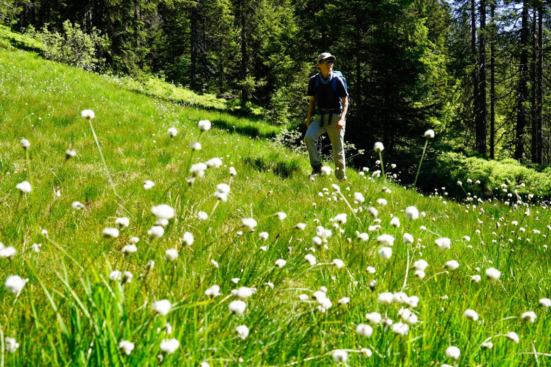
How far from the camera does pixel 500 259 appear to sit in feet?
11.7

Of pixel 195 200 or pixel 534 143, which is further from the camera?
pixel 534 143

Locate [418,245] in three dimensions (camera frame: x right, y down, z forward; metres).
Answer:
(0.99, 0.43, 2.61)

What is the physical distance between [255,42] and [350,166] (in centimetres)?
2417

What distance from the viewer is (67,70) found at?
12892mm

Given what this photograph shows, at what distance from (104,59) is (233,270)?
2146cm

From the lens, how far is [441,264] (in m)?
3.19

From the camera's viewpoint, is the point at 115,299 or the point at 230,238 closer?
the point at 115,299

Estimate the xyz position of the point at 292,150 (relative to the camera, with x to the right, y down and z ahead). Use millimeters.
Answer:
(467, -952, 10489)

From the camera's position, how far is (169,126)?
8252 millimetres

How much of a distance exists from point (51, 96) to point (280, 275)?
322 inches

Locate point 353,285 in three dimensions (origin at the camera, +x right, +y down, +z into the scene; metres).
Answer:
(0.47, 0.62, 2.27)

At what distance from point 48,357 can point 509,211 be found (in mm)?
7368

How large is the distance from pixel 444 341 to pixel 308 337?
0.62m

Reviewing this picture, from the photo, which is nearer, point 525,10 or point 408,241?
point 408,241

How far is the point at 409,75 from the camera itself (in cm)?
1569

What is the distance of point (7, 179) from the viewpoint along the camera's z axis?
3720 mm

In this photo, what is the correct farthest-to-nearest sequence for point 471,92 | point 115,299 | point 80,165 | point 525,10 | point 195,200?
point 471,92 → point 525,10 → point 80,165 → point 195,200 → point 115,299

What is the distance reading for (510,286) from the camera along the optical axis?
295 cm

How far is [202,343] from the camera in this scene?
4.93 ft

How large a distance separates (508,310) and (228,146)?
6046 mm

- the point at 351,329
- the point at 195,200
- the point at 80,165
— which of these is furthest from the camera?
the point at 80,165

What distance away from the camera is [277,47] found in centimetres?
2134
